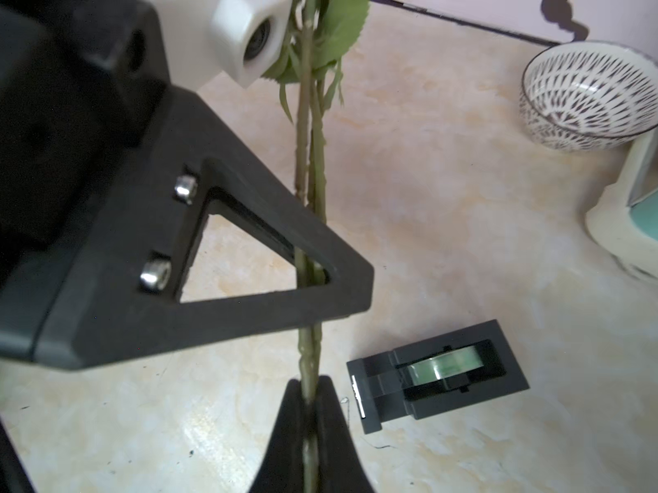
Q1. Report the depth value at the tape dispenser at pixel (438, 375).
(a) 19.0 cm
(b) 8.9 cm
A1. a

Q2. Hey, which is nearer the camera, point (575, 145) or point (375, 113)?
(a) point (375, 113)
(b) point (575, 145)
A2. b

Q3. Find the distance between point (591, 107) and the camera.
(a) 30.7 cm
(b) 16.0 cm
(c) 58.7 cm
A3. a

